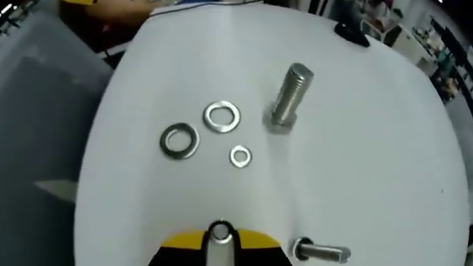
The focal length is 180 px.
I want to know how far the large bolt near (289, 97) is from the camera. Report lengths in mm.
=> 122 millimeters.
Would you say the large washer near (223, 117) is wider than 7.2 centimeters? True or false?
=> False.
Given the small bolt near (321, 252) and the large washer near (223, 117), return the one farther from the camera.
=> The large washer.
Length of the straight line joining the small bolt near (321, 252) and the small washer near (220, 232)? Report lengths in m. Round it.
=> 0.07 meters.
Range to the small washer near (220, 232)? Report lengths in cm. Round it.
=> 13 centimeters.
